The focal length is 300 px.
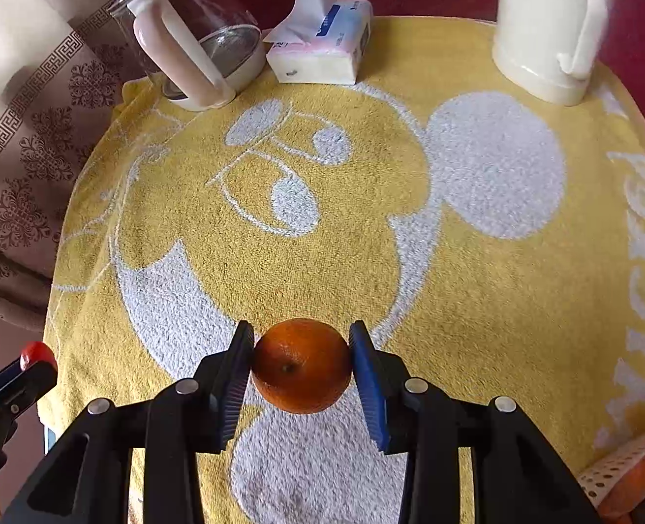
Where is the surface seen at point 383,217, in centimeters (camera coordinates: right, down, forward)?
(4.6, -3.3, 22.4)

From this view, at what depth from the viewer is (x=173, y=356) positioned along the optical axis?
0.747ft

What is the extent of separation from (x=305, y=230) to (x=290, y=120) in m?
0.123

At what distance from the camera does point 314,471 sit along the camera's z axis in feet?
0.577

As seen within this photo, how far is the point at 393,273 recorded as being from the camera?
20.9cm

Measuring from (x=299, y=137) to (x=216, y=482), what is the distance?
0.306 metres

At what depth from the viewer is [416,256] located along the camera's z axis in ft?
0.686

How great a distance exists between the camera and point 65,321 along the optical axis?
271 millimetres

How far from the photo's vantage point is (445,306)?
194 millimetres

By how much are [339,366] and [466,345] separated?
0.120 m

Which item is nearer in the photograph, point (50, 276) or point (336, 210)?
point (336, 210)

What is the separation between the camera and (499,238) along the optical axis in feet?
0.646

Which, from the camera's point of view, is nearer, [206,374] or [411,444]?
[411,444]

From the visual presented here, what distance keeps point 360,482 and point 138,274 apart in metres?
0.272

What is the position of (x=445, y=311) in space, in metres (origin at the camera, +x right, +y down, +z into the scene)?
(0.084, 0.034, 0.193)

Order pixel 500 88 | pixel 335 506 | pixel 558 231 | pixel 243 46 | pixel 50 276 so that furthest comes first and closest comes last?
pixel 50 276 > pixel 243 46 > pixel 500 88 > pixel 558 231 > pixel 335 506

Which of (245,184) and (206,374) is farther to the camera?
(245,184)

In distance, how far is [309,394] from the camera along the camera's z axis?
102mm

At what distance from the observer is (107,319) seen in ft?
0.844

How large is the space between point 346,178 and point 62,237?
0.392m

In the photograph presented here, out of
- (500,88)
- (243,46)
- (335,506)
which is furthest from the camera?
(243,46)

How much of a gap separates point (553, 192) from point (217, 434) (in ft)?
0.898

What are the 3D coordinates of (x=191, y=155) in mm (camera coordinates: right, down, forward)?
(-142, -117, 293)
